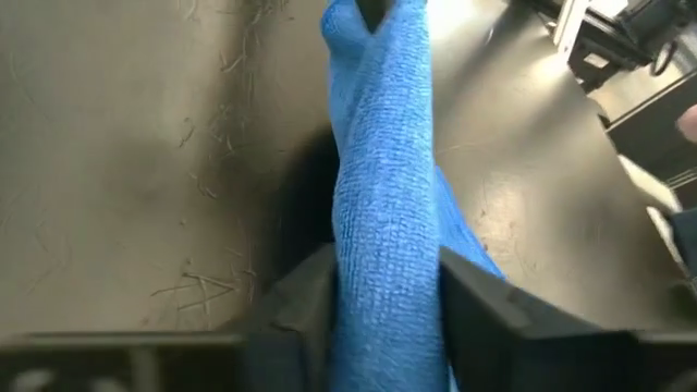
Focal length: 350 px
* **measured depth of the surface at (x=591, y=130):** 37.7 cm
* **the cloth located at (x=380, y=218) depth from viewpoint:** 8.7 cm
* **range to the surface at (x=496, y=183):** 25.2 cm
* **the surface at (x=475, y=154) depth:** 26.0 cm
